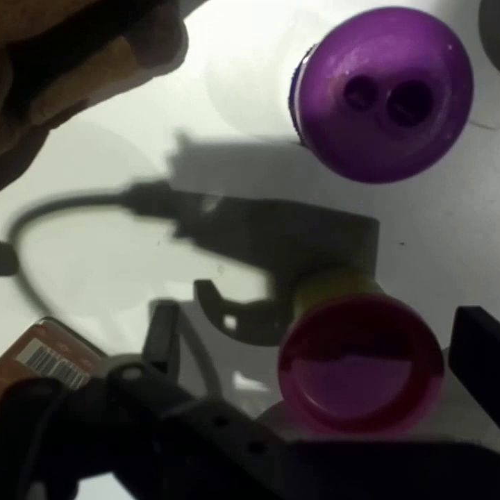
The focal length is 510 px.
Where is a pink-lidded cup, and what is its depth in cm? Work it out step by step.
Pixel: (362, 360)
Edges: (280, 349), (441, 354)
Size in the image = sqrt((441 - 280)^2 + (354 - 349)^2) = 161 px
Real size ≈ 4.8 cm
Distance from the camera = focal length * real size / size in the image = 510 * 4.8 / 161 = 15.2 cm
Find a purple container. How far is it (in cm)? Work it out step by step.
Pixel: (383, 82)
Edges: (326, 36), (444, 154)
Size in the image = sqrt((444 - 326)^2 + (154 - 36)^2) = 167 px
Real size ≈ 4.4 cm
Distance from the camera = focal length * real size / size in the image = 510 * 4.4 / 167 = 13.4 cm
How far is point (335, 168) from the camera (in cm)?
13.9
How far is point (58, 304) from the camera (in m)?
0.223
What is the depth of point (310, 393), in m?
0.162
